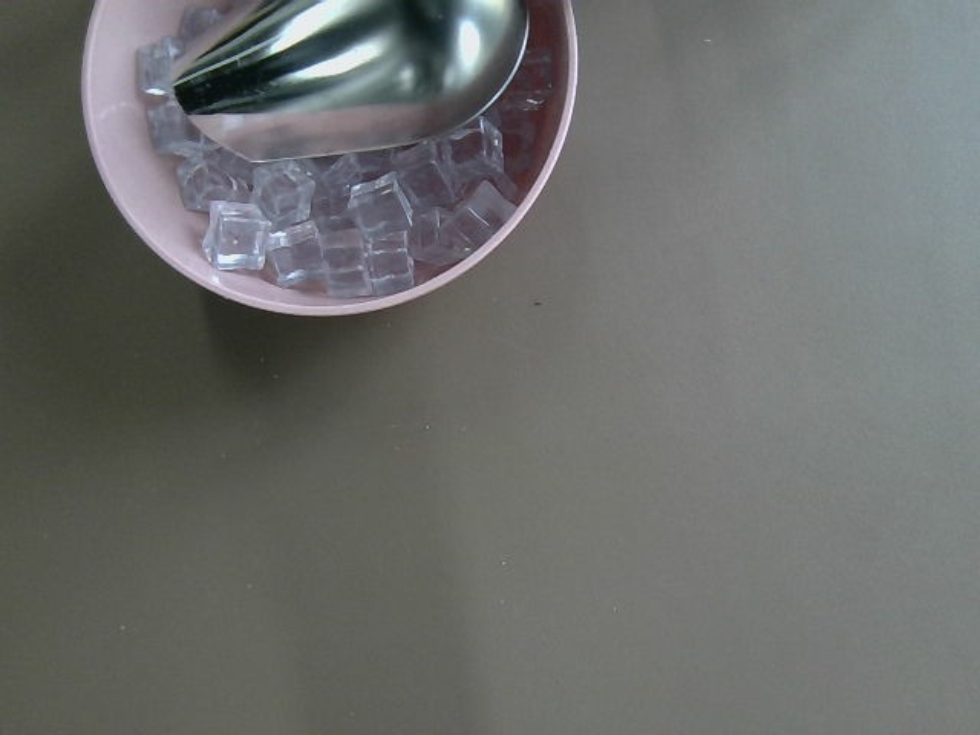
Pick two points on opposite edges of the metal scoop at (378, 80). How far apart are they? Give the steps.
Physical size ≈ 13.8 cm
Edges: (173, 80), (509, 80)
Size in pixels = 509 − 173 = 336 px
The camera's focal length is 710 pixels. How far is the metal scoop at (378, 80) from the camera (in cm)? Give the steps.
Distance from the camera = focal length × physical size / size in pixels = 710 × 13.8 / 336 = 29.2 cm
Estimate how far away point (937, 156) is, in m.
0.355
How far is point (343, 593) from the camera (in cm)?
35.8
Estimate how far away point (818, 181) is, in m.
0.358
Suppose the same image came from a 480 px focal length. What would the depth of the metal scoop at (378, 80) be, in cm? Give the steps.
Distance from the camera = focal length × physical size / size in pixels = 480 × 13.8 / 336 = 19.7 cm
